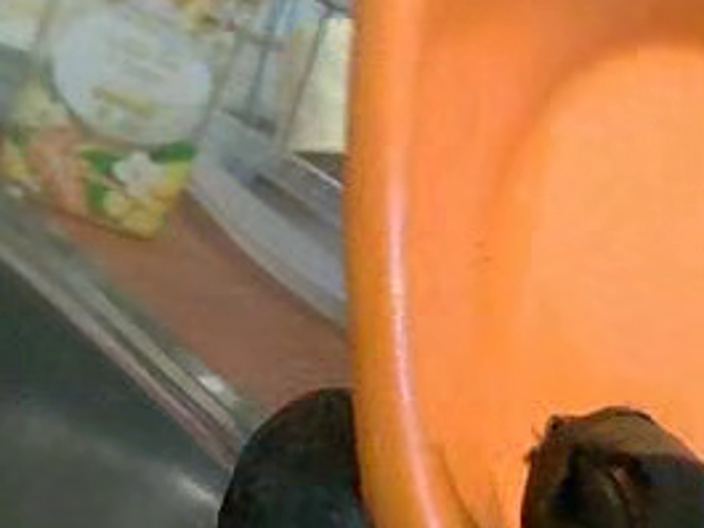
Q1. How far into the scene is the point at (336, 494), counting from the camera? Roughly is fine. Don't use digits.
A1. Seven centimetres

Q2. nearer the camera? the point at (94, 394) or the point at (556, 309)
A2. The point at (556, 309)

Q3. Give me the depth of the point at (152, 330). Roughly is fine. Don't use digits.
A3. Thirty-eight centimetres

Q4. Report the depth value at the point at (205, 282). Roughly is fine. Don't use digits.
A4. Forty-five centimetres

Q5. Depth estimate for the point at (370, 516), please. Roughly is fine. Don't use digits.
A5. Seven centimetres

